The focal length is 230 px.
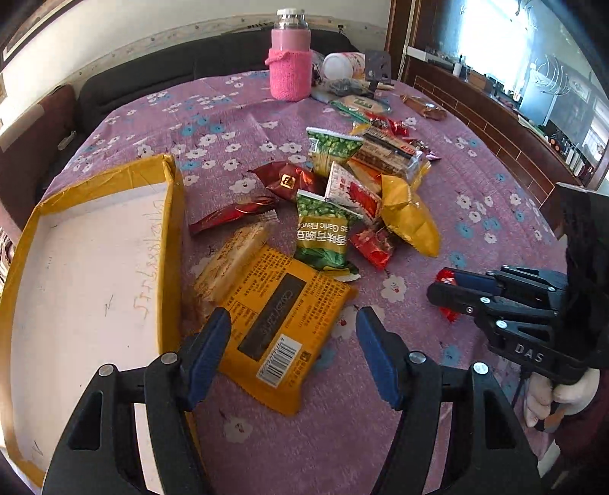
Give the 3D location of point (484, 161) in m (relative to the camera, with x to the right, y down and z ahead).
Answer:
(0.350, -0.161, 0.298)

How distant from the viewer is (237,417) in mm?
117

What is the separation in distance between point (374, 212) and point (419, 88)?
1.37 m

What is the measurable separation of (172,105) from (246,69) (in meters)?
0.99

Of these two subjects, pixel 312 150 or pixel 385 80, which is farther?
pixel 385 80

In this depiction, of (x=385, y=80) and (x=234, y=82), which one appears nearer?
(x=385, y=80)

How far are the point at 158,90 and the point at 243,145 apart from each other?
1.29m

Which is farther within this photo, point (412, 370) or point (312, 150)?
point (312, 150)

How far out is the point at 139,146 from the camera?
0.25 metres

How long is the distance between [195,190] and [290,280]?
152 mm

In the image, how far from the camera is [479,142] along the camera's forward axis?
0.33 metres

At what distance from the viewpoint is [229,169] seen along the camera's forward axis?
0.25m

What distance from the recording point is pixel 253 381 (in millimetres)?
120

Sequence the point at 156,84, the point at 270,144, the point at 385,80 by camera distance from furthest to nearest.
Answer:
1. the point at 156,84
2. the point at 385,80
3. the point at 270,144

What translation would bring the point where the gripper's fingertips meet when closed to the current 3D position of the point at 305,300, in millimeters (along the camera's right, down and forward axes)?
(8, -3, 15)

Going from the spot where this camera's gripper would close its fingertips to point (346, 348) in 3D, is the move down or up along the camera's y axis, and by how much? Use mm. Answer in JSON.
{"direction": "down", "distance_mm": 32}

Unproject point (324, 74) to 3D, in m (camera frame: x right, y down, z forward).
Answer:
(0.078, -0.441, 0.469)

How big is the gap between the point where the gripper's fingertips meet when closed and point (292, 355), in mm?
27

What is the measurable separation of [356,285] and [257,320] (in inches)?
3.19

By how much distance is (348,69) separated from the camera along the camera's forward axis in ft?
1.37

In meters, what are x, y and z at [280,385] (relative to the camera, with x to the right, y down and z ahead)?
(-0.007, 0.077, 0.118)

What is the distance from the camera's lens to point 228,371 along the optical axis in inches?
4.93

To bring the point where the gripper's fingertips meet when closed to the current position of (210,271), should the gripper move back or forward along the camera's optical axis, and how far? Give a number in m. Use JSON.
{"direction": "forward", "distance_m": 0.027}

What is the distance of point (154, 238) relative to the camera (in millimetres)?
188

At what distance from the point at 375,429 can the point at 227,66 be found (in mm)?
1544

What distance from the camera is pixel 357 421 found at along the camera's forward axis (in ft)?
0.38

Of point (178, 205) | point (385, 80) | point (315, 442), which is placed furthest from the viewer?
point (385, 80)
